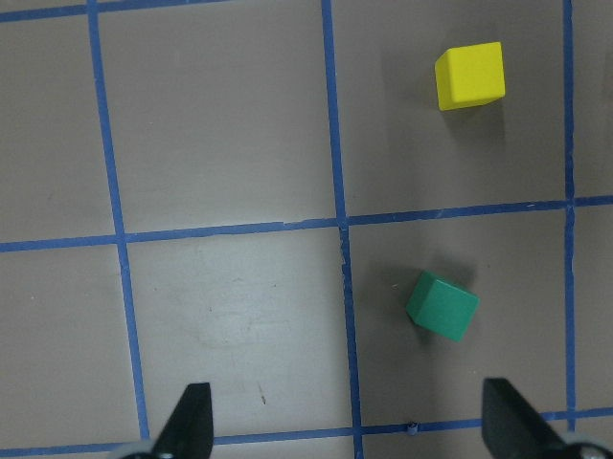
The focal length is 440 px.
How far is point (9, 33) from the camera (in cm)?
45.8
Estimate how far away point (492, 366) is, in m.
0.494
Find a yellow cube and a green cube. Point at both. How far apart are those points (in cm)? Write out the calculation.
Yellow cube: at (469, 76), depth ~ 41.3 cm
Green cube: at (442, 306), depth ~ 43.5 cm
Offset in the image plane ~ 21.9 cm
Depth offset = 43.5 - 41.3 = 2.2 cm
Distance = sqrt(offset in the image plane**2 + depth offset**2) = sqrt(21.9**2 + 2.2**2) = 22.0 cm
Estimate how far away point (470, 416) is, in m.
0.501
